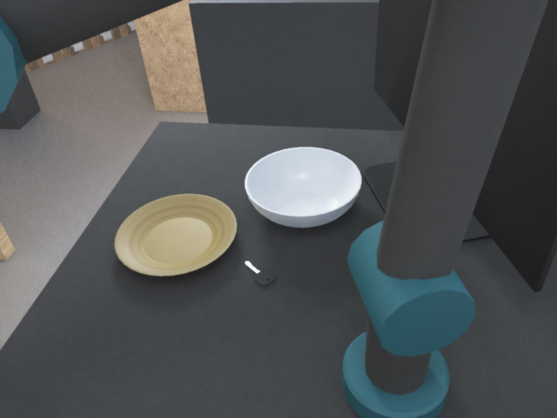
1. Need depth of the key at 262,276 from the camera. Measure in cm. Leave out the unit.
74.0
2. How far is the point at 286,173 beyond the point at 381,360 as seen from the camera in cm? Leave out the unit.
37.4
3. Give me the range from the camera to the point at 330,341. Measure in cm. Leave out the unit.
65.0
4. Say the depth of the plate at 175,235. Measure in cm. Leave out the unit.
82.0
